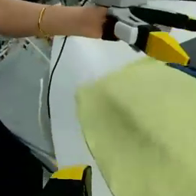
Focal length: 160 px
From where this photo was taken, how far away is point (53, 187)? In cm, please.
8.6 centimeters
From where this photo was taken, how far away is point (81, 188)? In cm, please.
8.5 centimeters
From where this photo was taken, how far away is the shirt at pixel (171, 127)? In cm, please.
20.4 centimeters
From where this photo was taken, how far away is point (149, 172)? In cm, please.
17.3 centimeters
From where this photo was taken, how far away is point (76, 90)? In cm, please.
40.7 centimeters
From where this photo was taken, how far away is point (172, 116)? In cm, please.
21.8 centimeters
